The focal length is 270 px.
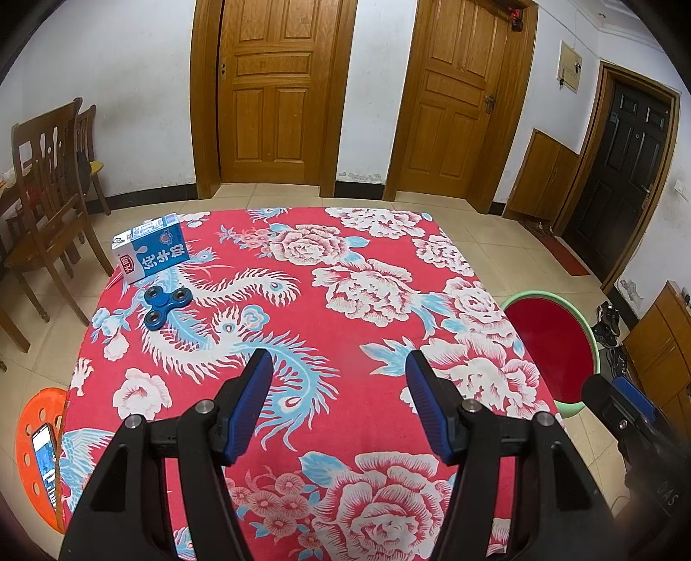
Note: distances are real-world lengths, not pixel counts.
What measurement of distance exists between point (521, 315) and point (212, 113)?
80.50 inches

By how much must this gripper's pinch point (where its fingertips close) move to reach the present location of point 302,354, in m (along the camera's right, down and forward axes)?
(-0.039, 0.034, 0.127)

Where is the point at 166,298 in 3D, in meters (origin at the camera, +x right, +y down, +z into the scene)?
(-0.215, 0.016, 0.274)

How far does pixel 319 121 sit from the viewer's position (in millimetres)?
1560

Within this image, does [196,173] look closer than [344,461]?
No

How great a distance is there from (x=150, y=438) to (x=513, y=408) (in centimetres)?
30.6

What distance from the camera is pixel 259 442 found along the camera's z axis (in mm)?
186

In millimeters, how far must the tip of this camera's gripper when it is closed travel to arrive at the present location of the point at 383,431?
124

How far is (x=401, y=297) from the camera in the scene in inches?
13.07

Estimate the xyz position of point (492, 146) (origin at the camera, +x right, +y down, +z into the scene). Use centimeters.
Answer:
(122.6, -113.8, 169.1)

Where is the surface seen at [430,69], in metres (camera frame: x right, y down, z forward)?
(0.629, -1.541, 1.346)

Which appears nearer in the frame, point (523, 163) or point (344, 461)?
point (344, 461)

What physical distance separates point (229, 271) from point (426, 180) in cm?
206.5

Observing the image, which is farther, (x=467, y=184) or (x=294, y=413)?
(x=467, y=184)

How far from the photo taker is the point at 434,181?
2.025 meters

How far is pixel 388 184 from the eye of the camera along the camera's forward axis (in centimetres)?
179.2

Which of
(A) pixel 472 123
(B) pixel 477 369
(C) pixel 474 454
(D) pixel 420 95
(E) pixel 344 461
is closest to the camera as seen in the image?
(C) pixel 474 454

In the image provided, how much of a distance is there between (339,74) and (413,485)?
69.87 inches

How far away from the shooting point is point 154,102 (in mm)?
1091

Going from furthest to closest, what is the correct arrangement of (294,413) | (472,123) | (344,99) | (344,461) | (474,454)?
(472,123) > (344,99) > (294,413) > (344,461) > (474,454)

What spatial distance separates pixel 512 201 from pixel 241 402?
2.534m

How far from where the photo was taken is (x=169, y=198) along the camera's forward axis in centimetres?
160.4

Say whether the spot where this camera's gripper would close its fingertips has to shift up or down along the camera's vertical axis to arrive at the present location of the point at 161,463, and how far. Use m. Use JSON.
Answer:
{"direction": "down", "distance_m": 0.023}

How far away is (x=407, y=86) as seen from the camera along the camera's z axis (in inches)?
51.00

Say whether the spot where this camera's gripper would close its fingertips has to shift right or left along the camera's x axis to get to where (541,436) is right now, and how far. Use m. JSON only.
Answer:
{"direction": "right", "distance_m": 0.061}

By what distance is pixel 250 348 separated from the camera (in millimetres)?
254

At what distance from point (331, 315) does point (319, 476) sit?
6.87 inches
